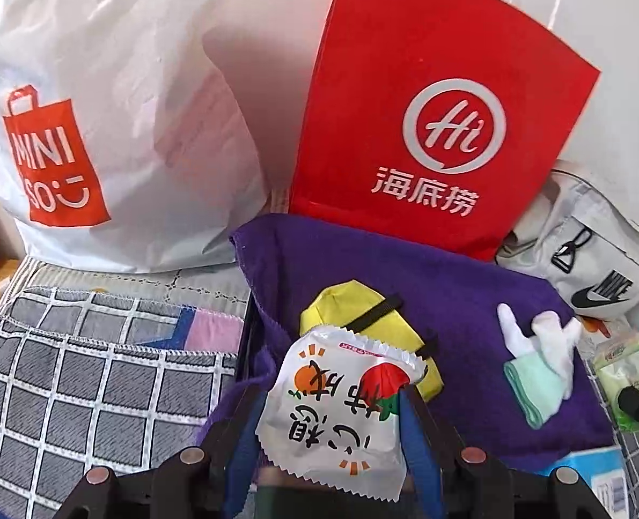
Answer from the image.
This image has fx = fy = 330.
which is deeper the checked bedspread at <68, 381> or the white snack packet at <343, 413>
checked bedspread
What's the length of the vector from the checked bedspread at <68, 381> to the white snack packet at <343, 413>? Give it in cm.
20.5
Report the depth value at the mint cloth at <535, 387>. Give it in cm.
24.0
